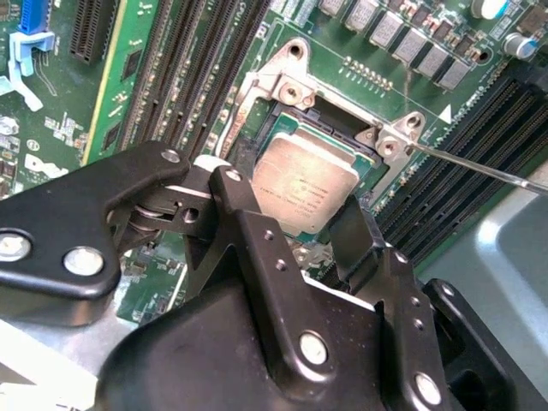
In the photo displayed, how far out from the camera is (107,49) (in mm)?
126

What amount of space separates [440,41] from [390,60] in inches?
0.70

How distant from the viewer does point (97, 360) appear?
0.183ft

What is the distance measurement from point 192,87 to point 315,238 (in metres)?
0.090

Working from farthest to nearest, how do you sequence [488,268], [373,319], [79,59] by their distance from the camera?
1. [488,268]
2. [79,59]
3. [373,319]

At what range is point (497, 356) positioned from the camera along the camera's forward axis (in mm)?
93

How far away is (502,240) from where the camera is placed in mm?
158

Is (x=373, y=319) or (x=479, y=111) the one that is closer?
(x=373, y=319)

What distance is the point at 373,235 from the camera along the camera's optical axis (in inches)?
4.97

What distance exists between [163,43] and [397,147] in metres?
0.098

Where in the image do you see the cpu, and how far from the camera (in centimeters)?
[303,181], 14.6 centimeters

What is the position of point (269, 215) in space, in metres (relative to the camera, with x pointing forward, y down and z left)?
(0.157, 0.005, 0.002)

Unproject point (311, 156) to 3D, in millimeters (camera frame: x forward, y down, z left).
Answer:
(139, -19, -16)

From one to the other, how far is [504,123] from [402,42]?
58 mm

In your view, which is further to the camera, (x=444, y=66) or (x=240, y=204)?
(x=444, y=66)

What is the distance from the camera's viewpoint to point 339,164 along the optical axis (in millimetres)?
141

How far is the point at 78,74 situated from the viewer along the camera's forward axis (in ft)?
0.427

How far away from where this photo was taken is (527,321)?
131 mm
